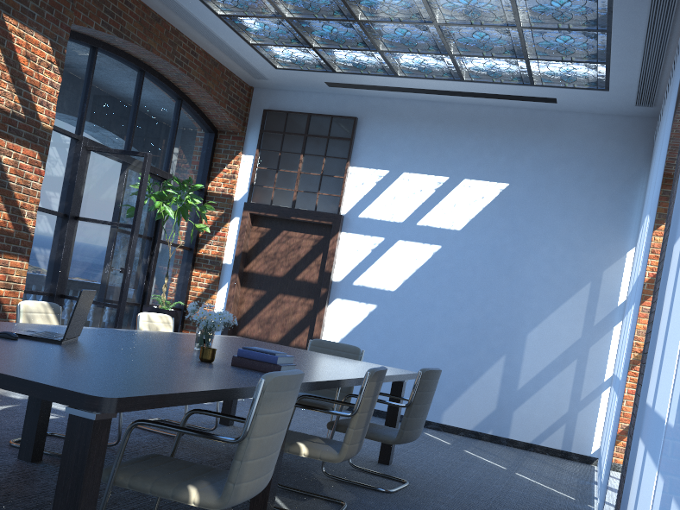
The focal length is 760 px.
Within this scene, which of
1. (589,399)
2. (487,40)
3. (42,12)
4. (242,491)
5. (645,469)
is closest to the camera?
(645,469)

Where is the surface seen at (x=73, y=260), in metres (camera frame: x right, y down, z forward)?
(-2.79, 0.06, 8.00)

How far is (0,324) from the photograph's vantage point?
13.6 feet

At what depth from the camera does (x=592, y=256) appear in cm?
887

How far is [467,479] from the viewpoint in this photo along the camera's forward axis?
6.38 m

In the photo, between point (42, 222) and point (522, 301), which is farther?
point (522, 301)

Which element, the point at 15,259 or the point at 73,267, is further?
the point at 73,267

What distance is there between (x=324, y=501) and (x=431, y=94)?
5982mm

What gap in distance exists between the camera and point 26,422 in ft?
14.7

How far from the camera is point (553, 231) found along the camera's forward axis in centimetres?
905

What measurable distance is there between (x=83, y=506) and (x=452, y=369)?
23.4ft

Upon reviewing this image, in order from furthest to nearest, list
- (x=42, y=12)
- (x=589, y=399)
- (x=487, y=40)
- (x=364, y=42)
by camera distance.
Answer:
(x=589, y=399) > (x=364, y=42) > (x=487, y=40) > (x=42, y=12)

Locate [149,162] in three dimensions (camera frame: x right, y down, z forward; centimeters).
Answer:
(-194, -94, 787)

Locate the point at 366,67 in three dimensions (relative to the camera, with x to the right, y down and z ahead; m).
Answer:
(0.30, -2.14, 8.94)

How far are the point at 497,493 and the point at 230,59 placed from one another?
20.0 ft

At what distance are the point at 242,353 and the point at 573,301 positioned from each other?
5730 mm

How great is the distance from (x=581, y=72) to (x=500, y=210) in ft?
6.39

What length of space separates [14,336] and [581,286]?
6.86 meters

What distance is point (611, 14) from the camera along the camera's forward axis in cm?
647

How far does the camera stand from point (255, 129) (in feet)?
34.3

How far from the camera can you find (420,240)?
954 cm

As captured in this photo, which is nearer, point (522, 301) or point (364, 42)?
point (364, 42)

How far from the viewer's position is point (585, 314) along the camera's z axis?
8.81m
